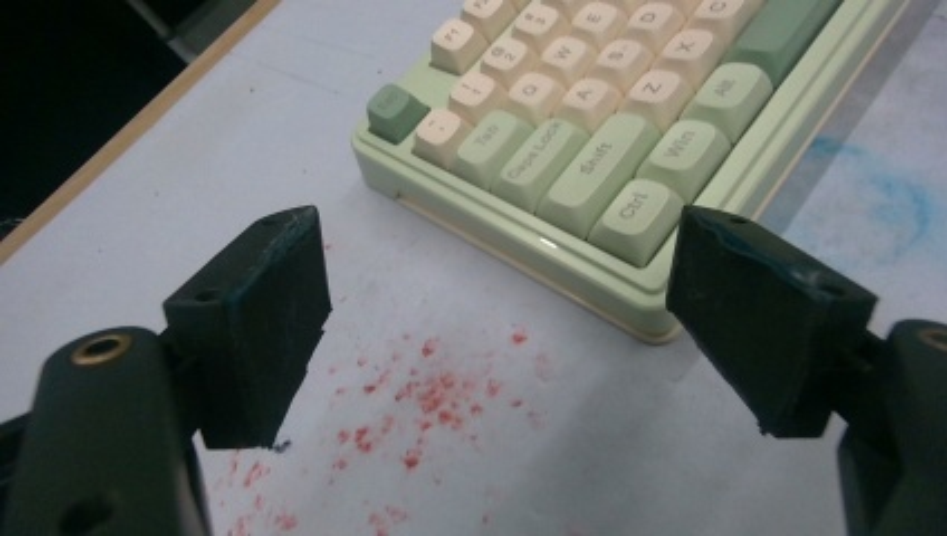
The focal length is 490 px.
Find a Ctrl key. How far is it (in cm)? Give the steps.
Position in the image: (635, 224)
Edges: (614, 254), (664, 185)
Span in pixels = sqrt((664 - 614)**2 + (254 - 185)**2) = 85 px
Actual span ~ 2.2 cm
Depth = focal length * actual span / span in pixels = 490 * 2.2 / 85 = 12.7 cm
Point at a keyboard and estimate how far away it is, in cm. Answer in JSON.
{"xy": [579, 117], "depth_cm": 15.3}
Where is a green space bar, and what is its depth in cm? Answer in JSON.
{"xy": [780, 32], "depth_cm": 14.2}
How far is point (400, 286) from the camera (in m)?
0.184
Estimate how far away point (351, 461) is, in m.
0.155
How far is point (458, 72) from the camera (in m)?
0.189
